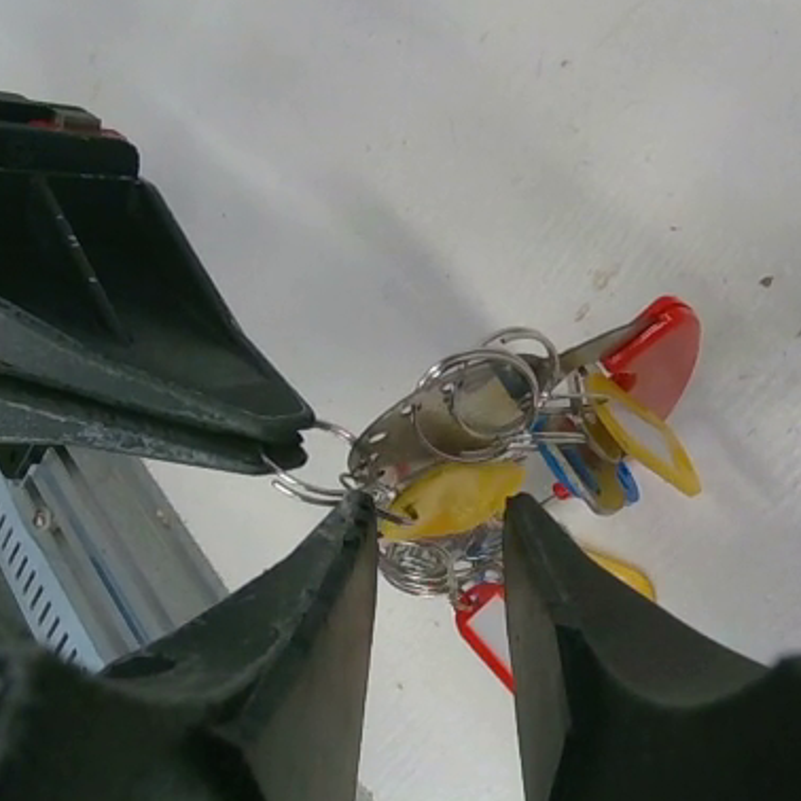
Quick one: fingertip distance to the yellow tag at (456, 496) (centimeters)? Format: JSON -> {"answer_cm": 2.5}
